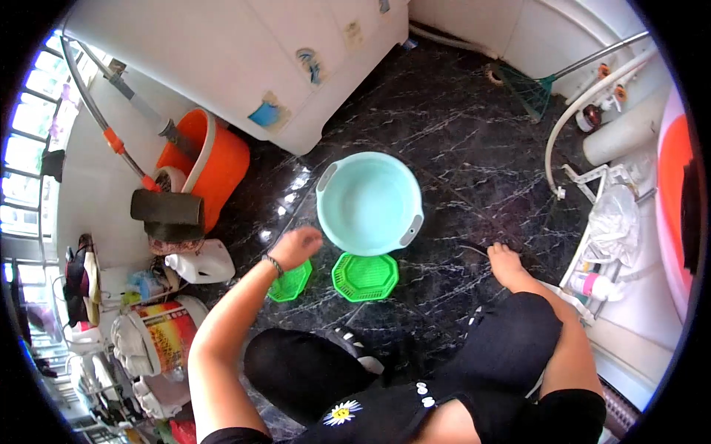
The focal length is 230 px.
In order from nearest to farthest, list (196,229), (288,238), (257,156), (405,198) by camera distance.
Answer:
(288,238) < (405,198) < (196,229) < (257,156)

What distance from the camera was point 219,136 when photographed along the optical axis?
61.1 centimetres

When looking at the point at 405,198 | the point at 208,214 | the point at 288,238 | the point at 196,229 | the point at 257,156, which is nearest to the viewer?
the point at 288,238

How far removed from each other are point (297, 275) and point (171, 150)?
2.217 feet

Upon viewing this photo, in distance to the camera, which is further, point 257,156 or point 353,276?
point 257,156

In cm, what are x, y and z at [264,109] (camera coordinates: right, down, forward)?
(-18.7, -22.7, 42.2)

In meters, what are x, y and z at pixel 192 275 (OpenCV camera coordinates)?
(-0.493, 0.182, 0.564)

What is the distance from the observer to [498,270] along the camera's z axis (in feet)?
1.564

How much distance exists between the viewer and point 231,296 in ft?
1.073

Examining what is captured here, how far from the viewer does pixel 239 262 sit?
29.93 inches

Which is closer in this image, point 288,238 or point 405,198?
point 288,238

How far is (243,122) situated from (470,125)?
0.633 meters

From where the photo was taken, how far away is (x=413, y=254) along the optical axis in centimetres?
61.4

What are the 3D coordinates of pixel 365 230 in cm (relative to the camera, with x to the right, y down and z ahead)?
(3.3, 3.4, 55.6)

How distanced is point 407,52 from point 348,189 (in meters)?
0.592

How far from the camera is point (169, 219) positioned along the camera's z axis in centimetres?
54.9

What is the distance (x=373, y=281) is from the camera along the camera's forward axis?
625 mm

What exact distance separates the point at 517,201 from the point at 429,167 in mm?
295

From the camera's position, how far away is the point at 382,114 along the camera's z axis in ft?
2.188

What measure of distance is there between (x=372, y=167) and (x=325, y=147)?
0.750 ft

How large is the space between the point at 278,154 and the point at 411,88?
0.511 meters

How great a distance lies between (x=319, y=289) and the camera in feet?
2.222
